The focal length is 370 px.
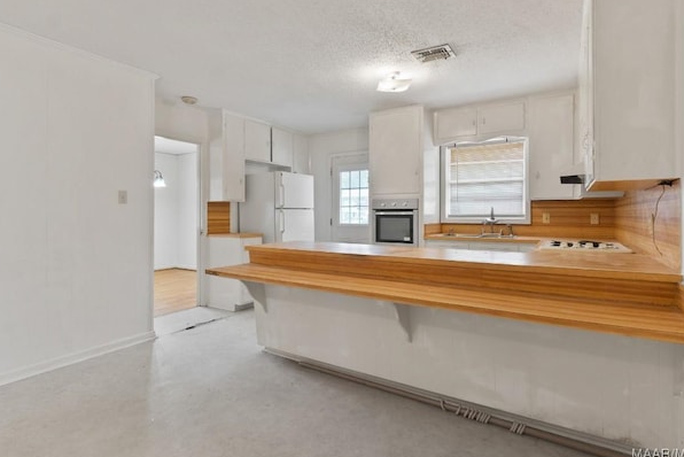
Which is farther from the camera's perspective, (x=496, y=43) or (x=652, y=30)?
(x=496, y=43)

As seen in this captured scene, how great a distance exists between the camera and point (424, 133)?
435 cm

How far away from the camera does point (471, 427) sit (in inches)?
79.7

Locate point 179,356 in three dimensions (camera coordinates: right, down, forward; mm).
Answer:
(-1328, 1044, 3042)

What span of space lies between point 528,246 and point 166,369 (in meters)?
3.51

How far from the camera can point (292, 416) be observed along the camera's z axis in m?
2.14

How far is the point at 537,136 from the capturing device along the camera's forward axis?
4.04 m

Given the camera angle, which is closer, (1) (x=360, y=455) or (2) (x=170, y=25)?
(1) (x=360, y=455)

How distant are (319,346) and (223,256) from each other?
2354mm

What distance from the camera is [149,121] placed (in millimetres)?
3437

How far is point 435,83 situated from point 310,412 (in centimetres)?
311

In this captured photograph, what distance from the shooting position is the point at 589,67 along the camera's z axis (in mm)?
1775

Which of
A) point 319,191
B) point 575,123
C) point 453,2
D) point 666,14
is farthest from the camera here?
point 319,191

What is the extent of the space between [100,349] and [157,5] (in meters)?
2.67

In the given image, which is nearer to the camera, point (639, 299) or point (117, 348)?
point (639, 299)

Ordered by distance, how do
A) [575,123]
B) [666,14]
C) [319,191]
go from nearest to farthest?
1. [666,14]
2. [575,123]
3. [319,191]

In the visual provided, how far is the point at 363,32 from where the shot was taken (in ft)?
8.62

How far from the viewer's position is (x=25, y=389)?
97.2 inches

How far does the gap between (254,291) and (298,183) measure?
2.38 m

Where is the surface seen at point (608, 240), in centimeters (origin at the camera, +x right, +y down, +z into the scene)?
(274, 12, 386)

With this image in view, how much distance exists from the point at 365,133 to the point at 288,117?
1.19 m

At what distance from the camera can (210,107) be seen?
14.6 feet

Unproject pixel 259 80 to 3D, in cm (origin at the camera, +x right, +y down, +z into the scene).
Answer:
(-80, -143, 357)
